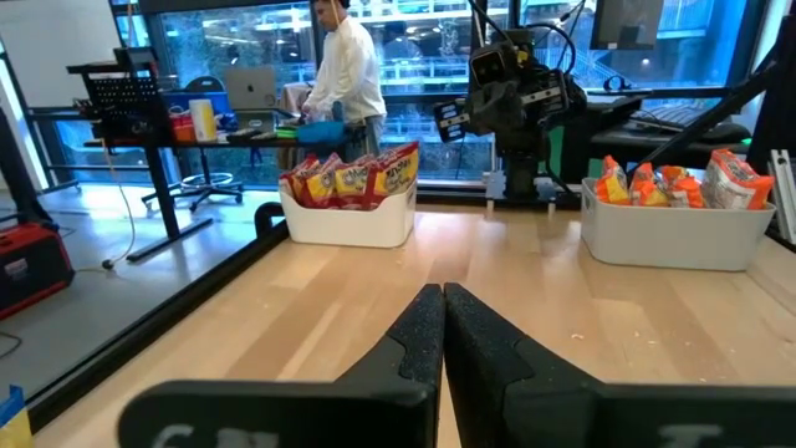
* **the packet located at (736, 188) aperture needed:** 8.2 cm.
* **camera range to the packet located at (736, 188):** 46.0 cm.
